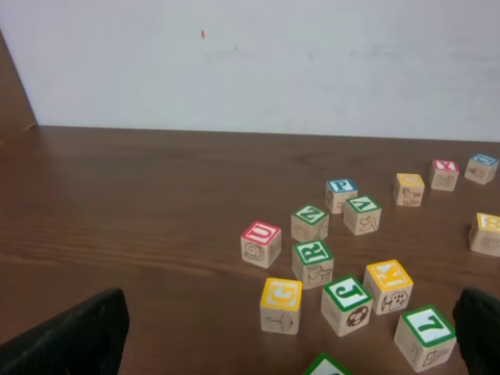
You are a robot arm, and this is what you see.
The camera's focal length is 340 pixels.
### What's the camera depth reading for the yellow block at pixel (282, 291) (millimetres)?
269mm

### To grasp the yellow block at pixel (282, 291), what opening width is needed (millimetres)?
29mm

